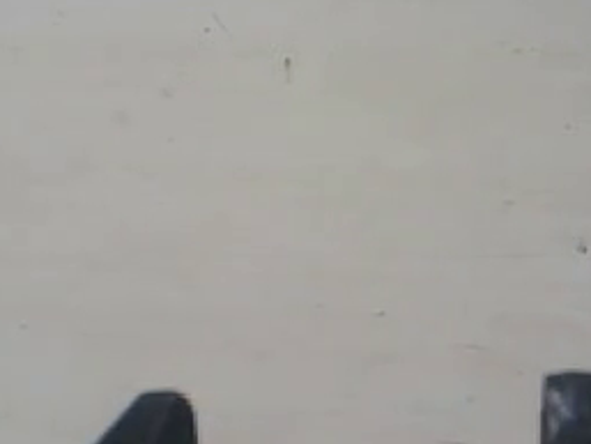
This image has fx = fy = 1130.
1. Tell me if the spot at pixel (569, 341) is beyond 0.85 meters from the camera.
No.
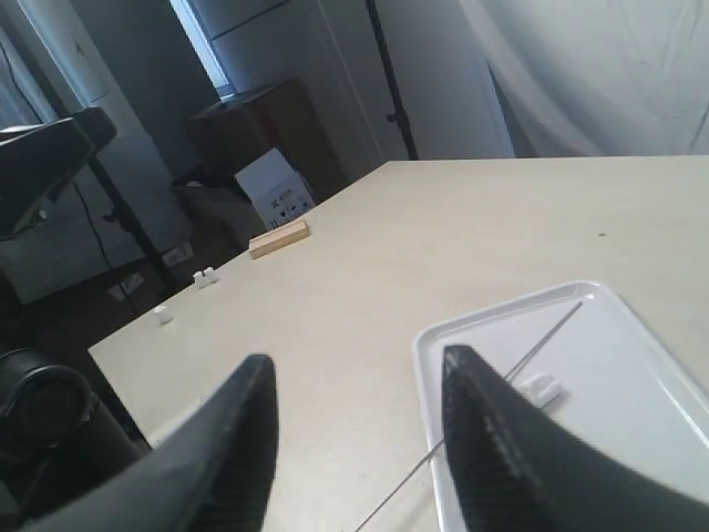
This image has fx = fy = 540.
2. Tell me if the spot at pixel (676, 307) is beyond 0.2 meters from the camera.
Yes.
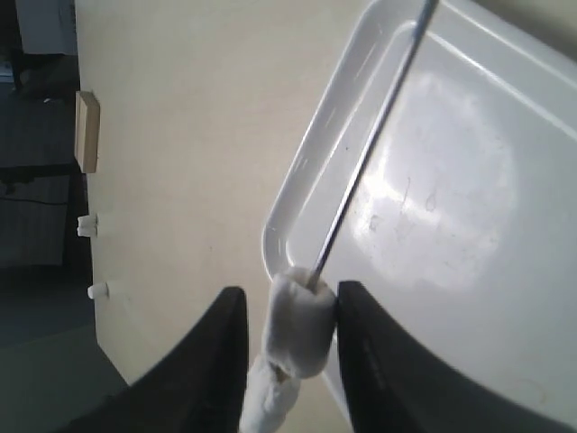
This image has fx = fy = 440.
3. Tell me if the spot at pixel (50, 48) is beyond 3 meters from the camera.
No.
